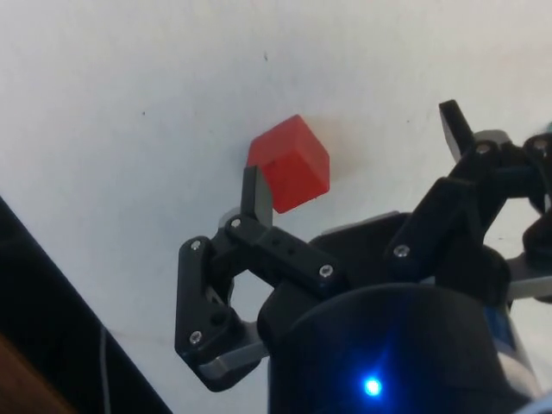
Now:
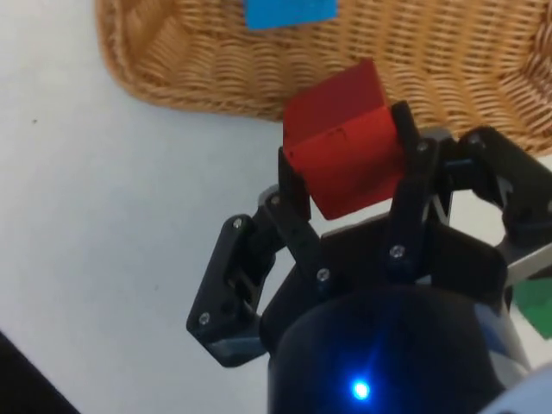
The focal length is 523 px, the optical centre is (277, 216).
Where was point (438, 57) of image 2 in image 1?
out of view
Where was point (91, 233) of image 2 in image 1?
[68, 30]
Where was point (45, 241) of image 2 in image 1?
[15, 39]
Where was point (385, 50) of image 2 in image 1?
out of view
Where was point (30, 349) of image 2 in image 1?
[4, 187]
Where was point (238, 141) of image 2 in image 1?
out of view
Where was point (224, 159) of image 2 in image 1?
out of view
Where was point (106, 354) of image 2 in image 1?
[88, 199]
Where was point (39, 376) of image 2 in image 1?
[16, 225]
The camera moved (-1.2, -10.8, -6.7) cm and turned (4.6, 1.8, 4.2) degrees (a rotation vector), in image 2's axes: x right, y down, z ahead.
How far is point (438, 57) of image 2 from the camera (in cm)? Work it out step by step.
Match in image 1: out of view, so can't triangulate
Depth by eye ≈ 35.1 cm
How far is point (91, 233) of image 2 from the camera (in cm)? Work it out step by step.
Match in image 1: (68, 30)
Lens distortion: small
Without the rotation = (68, 30) rotated by (-4.6, -1.8, -4.2) degrees = (42, 90)
Parallax in y = 90 - 233 = -143 px
Pixels from centre = 90 - 216 = -126 px
Depth = (focal length * move down - pixels from centre * move ahead) / parallax = (523 * (-10.8) - (-126) * (-6.7)) / (-143) = (-5648.4 - 844.2) / (-143) = -6492.6 / (-143) = 45.4 cm
